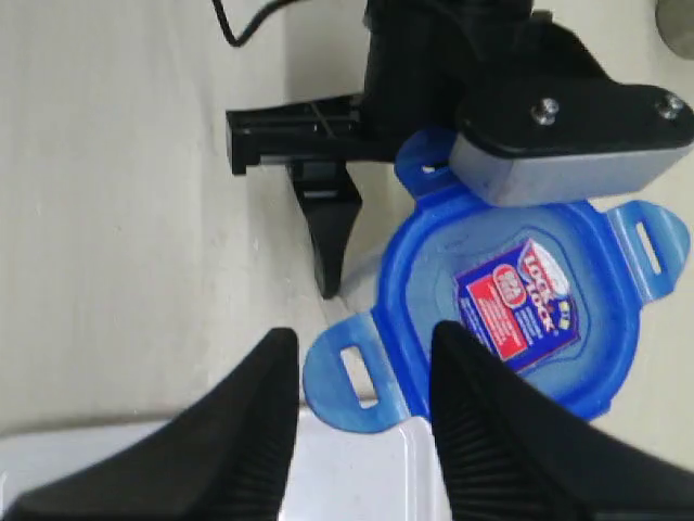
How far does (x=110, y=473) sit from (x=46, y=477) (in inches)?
10.79

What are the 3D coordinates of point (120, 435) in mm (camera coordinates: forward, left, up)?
(291, 121, -106)

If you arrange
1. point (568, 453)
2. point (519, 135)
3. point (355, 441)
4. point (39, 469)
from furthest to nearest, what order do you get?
point (355, 441)
point (39, 469)
point (519, 135)
point (568, 453)

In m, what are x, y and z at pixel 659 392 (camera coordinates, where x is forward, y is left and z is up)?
(0.384, -0.223, -0.109)

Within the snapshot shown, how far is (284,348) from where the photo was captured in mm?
102

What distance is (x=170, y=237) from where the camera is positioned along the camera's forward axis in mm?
299

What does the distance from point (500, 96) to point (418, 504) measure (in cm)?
28.0

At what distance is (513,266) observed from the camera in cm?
16.6

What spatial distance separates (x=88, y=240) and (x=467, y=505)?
0.26 meters

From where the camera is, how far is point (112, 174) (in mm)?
293

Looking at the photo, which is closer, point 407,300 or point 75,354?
point 407,300

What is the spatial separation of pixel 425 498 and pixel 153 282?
8.41 inches

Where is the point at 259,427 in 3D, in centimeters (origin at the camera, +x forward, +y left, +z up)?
(7.8, 1.3, -2.7)

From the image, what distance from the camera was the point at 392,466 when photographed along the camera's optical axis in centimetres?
33.3

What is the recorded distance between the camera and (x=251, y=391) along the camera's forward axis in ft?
0.28

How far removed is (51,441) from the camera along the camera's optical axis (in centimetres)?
28.3

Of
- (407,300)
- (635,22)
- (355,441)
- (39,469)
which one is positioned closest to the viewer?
(407,300)

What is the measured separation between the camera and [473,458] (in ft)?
0.28

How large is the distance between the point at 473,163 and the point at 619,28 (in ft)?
0.98

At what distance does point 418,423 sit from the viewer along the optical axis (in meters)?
0.34

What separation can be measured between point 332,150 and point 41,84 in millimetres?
181

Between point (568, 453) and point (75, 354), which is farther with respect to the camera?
point (75, 354)
